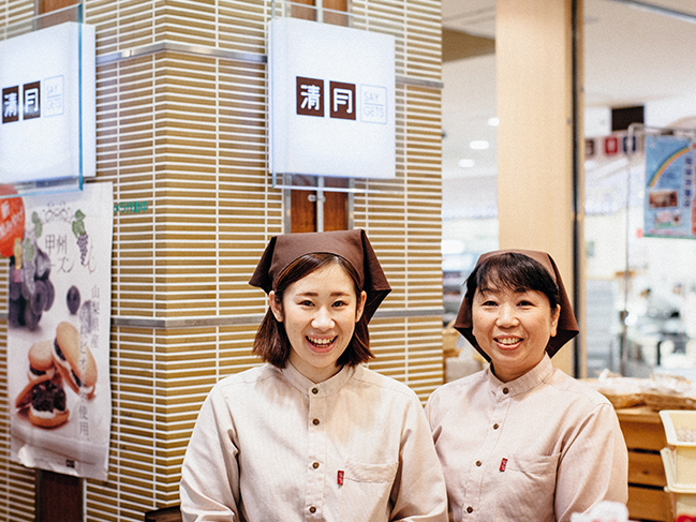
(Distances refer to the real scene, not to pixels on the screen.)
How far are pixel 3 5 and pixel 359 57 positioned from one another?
5.57ft

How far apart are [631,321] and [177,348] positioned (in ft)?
27.2

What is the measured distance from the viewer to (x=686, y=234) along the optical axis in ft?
20.3

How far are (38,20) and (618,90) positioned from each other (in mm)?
7346

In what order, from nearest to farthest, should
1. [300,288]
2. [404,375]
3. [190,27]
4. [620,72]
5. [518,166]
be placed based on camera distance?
[300,288] < [190,27] < [404,375] < [518,166] < [620,72]

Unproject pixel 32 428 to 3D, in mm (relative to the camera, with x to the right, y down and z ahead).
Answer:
(-1367, 725, 3371)

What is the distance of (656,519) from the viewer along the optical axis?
11.6ft

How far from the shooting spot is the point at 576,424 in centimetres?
201

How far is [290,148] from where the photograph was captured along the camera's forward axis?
10.2ft

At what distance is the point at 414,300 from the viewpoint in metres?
3.59

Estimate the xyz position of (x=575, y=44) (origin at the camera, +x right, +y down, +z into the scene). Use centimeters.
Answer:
(143, -137, 487)

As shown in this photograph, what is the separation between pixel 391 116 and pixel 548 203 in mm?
1742

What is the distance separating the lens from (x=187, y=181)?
9.81 ft

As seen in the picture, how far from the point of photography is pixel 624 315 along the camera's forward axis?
6156 mm

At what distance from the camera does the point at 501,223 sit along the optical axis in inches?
192

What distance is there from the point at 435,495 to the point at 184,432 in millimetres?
1312

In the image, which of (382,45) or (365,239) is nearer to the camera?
(365,239)

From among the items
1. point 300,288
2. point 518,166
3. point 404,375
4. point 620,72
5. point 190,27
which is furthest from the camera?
point 620,72

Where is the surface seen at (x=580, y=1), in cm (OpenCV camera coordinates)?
(148, -165, 491)

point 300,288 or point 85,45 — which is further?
point 85,45

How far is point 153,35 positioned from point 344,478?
1.89m

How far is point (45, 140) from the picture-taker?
3.17 meters

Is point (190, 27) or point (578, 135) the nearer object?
point (190, 27)
